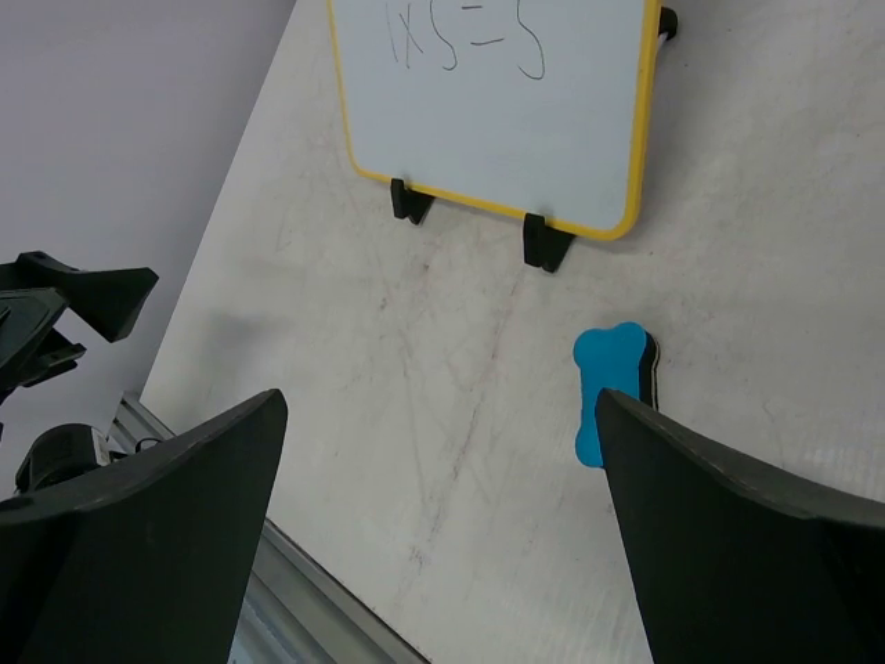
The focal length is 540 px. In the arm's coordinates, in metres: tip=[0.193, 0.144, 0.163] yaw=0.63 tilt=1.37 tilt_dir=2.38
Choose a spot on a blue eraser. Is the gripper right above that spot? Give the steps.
Blue eraser: pixel (616, 358)
Where the gripper would land: (657, 476)
Offset right in the picture ≈ -0.004 m
Offset up in the picture ≈ 0.055 m
Picture right, in the arm's axes = (cos(yaw), sin(yaw)) = (cos(0.63), sin(0.63)) = (0.808, 0.589)
Picture up, in the arm's axes = (-sin(yaw), cos(yaw)) = (-0.589, 0.808)
Move = offset right · picture right + offset up · picture up = -0.004 · (0.808, 0.589) + 0.055 · (-0.589, 0.808) = (-0.036, 0.042) m
Goal = tip + move = (0.193, 0.144) + (-0.036, 0.042) = (0.157, 0.186) m
Length of the move = √((-0.036)² + 0.042²) = 0.055 m
Lined up (within 0.02 m)? 0.055 ≥ 0.02, so no
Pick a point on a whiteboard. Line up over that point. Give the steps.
Whiteboard: pixel (505, 107)
Where the gripper would land: (657, 476)
Offset right in the picture ≈ -0.031 m
Offset up in the picture ≈ 0.207 m
Picture right, in the arm's axes = (cos(yaw), sin(yaw)) = (cos(0.63), sin(0.63)) = (0.808, 0.589)
Picture up, in the arm's axes = (-sin(yaw), cos(yaw)) = (-0.589, 0.808)
Move = offset right · picture right + offset up · picture up = -0.031 · (0.808, 0.589) + 0.207 · (-0.589, 0.808) = (-0.147, 0.149) m
Goal = tip + move = (0.193, 0.144) + (-0.147, 0.149) = (0.046, 0.293) m
Length of the move = √((-0.147)² + 0.149²) = 0.209 m
Lined up before moving (within 0.02 m)? 0.209 ≥ 0.02, so no
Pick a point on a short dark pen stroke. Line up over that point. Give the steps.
Short dark pen stroke: pixel (523, 26)
Where the gripper would land: (657, 476)
Offset right in the picture ≈ 0.000 m
Offset up in the picture ≈ 0.224 m
Picture right, in the arm's axes = (cos(yaw), sin(yaw)) = (cos(0.63), sin(0.63)) = (0.808, 0.589)
Picture up, in the arm's axes = (-sin(yaw), cos(yaw)) = (-0.589, 0.808)
Move = offset right · picture right + offset up · picture up = 0.000 · (0.808, 0.589) + 0.224 · (-0.589, 0.808) = (-0.132, 0.181) m
Goal = tip + move = (0.193, 0.144) + (-0.132, 0.181) = (0.061, 0.325) m
Length of the move = √((-0.132)² + 0.181²) = 0.224 m
Lined up before moving (within 0.02 m)? 0.224 ≥ 0.02, so no
